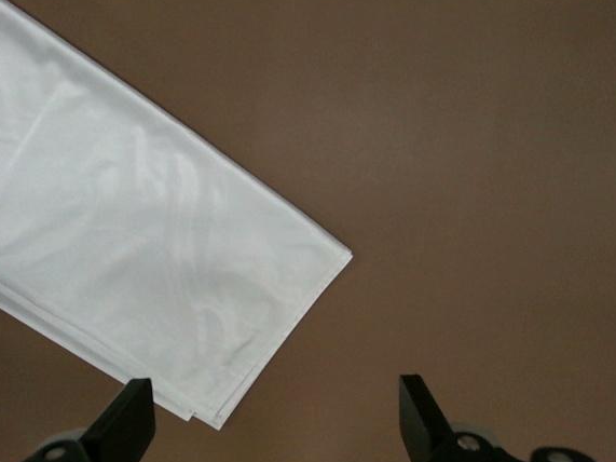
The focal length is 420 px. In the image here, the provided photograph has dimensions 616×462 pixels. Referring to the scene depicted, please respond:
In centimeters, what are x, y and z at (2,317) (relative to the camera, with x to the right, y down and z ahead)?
(-43.0, 12.2, 58.1)

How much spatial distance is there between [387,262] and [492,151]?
21.7 cm

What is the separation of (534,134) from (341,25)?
0.312 m

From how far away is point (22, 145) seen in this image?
552 mm

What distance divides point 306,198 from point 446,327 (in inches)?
11.25

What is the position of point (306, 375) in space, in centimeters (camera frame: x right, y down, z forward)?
(-0.2, 21.5, 62.4)

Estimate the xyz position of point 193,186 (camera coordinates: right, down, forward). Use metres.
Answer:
(-0.157, -0.061, 0.571)

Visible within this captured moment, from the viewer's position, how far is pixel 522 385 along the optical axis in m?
0.648

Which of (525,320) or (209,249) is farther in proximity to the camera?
(525,320)

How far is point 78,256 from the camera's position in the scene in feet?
1.891

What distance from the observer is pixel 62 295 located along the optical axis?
58.0cm

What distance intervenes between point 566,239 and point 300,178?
0.406 m

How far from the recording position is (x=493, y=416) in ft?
2.141

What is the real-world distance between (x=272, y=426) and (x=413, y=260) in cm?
33.0

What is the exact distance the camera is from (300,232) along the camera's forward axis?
1.927 ft

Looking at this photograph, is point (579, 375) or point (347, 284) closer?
point (347, 284)

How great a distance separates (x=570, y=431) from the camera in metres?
0.664

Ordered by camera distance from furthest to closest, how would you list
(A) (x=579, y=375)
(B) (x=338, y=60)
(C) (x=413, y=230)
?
(A) (x=579, y=375), (C) (x=413, y=230), (B) (x=338, y=60)

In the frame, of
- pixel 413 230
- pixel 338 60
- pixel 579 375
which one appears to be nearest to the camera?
pixel 338 60

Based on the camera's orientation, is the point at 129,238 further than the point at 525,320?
No

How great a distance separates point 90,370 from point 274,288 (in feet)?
0.964

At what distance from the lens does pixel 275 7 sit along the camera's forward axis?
0.547 metres

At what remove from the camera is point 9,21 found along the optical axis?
52.5 cm
